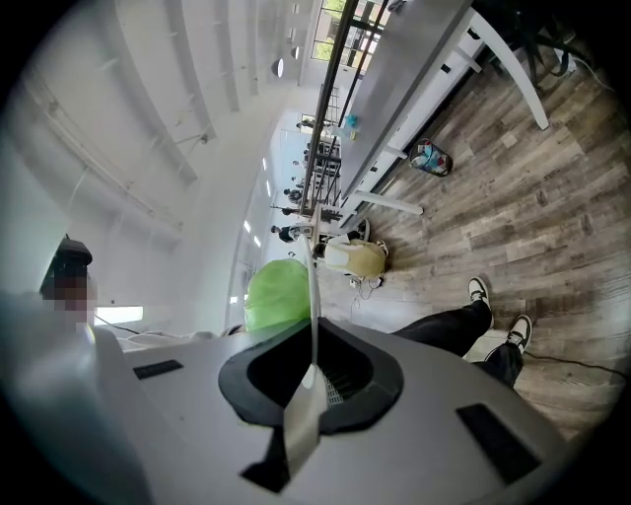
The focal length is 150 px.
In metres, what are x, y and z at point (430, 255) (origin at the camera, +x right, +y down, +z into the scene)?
(0.858, 0.058, 0.940)

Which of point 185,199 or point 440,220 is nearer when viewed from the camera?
point 440,220

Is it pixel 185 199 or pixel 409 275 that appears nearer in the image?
pixel 409 275

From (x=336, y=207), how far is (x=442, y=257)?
6.139 ft

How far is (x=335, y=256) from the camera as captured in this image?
1422 millimetres

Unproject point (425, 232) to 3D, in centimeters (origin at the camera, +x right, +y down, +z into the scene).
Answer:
(87.2, -12.5, 100.9)

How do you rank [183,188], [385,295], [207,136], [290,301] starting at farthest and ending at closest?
[183,188], [207,136], [385,295], [290,301]

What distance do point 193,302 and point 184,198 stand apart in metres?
2.191

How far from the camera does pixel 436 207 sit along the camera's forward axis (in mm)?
908

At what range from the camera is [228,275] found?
9.285 ft

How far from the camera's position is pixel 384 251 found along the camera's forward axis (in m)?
1.489

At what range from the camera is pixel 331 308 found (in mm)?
3103

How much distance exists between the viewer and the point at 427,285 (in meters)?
0.930

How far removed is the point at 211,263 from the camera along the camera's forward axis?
8.827 feet

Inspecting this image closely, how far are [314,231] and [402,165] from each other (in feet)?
5.311

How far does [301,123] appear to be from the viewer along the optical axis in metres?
4.591

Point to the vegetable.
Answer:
(274, 293)

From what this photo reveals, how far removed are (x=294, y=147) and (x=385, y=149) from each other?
508.5 cm
